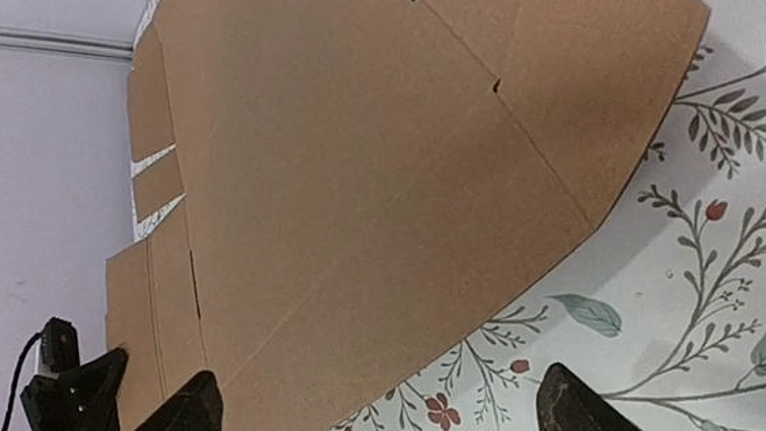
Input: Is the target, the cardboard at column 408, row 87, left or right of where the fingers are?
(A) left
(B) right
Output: B
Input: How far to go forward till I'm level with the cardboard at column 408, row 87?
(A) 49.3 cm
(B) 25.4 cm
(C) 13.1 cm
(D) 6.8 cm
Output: C
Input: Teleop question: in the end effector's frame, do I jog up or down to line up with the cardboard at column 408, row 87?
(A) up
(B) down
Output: A
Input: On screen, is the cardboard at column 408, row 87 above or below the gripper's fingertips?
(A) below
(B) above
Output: B
